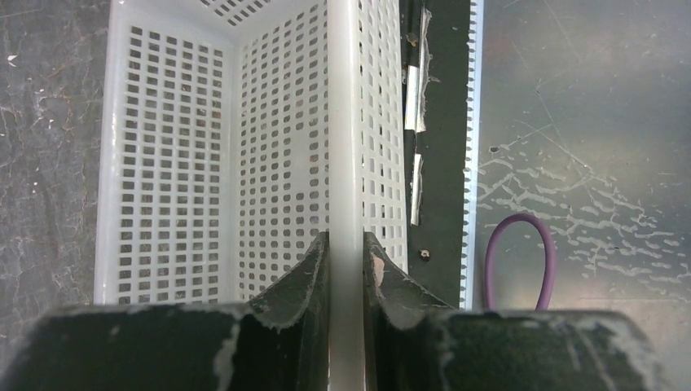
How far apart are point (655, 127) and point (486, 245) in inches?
9.37

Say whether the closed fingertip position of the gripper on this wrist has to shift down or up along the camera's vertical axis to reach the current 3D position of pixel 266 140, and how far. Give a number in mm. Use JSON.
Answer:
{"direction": "up", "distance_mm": 68}

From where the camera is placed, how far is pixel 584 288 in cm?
35.8

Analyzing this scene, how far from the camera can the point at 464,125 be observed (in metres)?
0.365

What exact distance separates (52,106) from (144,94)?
0.389 feet

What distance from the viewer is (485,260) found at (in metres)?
0.353

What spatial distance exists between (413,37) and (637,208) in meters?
0.301

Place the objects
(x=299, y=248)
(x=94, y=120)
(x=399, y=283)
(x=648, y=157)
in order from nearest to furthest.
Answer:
(x=399, y=283), (x=299, y=248), (x=94, y=120), (x=648, y=157)

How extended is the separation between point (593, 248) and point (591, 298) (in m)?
0.052

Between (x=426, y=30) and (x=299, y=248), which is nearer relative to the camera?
(x=299, y=248)

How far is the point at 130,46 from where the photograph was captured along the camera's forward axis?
0.286 meters

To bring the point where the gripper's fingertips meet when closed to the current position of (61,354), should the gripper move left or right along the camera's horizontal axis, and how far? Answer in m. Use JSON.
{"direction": "left", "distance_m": 0.024}

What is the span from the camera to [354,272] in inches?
5.37

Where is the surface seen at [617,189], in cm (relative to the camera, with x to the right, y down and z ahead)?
(28.5, -0.8, 37.3)

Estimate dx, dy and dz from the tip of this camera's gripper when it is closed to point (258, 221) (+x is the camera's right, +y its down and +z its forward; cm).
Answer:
(-8.1, 0.4, 16.8)

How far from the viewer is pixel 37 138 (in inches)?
12.89

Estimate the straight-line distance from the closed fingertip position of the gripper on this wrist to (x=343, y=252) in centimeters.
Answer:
1.2

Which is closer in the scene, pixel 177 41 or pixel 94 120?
pixel 177 41

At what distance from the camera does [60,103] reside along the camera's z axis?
333mm

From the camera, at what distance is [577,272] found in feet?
1.179

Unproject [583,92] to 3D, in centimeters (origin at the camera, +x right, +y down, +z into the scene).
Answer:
(25.5, -11.4, 38.2)

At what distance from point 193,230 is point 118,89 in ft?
0.419

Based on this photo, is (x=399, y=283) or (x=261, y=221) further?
(x=261, y=221)

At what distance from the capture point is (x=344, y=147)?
0.502 feet

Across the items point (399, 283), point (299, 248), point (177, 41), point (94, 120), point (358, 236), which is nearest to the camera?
point (399, 283)

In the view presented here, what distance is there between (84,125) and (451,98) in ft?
1.188

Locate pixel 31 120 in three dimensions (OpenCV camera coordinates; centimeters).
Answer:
(-30.1, -7.1, 32.8)
